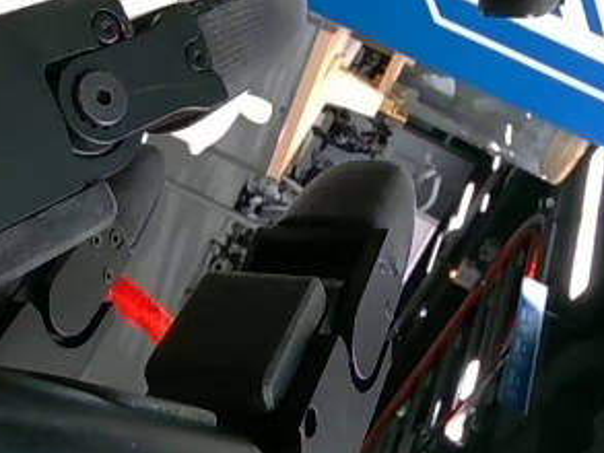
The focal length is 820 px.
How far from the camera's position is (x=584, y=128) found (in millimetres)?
1269

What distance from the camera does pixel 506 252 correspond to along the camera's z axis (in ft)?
15.27

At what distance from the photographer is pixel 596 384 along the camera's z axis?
424.7 cm

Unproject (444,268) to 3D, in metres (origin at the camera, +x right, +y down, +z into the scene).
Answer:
(0.867, 0.260, 5.039)

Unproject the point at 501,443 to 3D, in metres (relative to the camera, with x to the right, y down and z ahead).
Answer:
(1.081, 1.182, 4.444)

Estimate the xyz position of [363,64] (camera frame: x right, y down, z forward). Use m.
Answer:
(0.114, -0.302, 1.528)

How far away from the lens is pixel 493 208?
195.11 inches

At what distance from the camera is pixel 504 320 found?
4.48m

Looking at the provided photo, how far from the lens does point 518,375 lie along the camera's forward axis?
423.1 centimetres

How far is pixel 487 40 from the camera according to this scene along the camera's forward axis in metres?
1.24

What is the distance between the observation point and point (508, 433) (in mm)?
4425

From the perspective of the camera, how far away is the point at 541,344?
4.33 m
